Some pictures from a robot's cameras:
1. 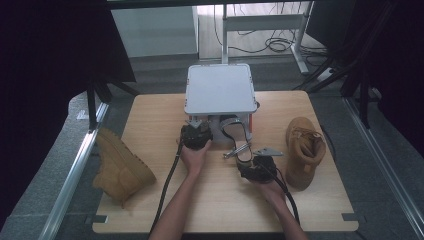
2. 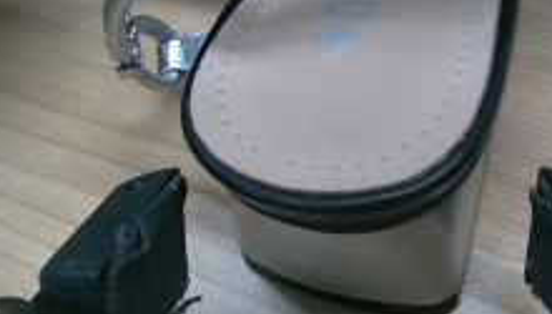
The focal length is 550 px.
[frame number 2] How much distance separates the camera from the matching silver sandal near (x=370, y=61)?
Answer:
About 9.2 centimeters.
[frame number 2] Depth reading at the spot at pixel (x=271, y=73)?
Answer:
9.7 centimeters.
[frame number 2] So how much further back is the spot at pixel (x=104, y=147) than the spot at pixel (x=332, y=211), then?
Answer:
I'd say 8.2 centimeters.
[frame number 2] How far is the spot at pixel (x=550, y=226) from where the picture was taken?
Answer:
Its depth is about 8.3 centimeters.
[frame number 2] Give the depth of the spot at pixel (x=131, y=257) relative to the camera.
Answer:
It's 7.1 centimeters away.
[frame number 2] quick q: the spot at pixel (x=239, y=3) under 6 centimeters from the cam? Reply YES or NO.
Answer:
NO
